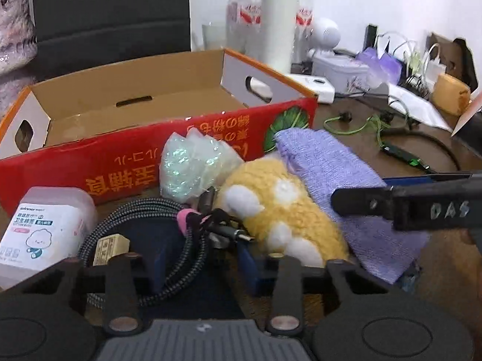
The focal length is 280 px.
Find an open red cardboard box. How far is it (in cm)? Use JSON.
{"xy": [149, 158], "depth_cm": 22.9}
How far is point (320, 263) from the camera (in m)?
0.136
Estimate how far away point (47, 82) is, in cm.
34.2
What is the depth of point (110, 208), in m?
0.235
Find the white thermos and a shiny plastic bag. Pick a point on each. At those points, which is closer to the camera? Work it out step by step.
White thermos: pixel (278, 14), depth ≈ 39.8 cm
Shiny plastic bag: pixel (193, 165), depth ≈ 18.7 cm
Compare the depths: 18.7 < 39.8
Answer: shiny plastic bag
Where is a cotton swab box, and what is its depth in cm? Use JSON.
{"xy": [42, 231], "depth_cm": 15.9}
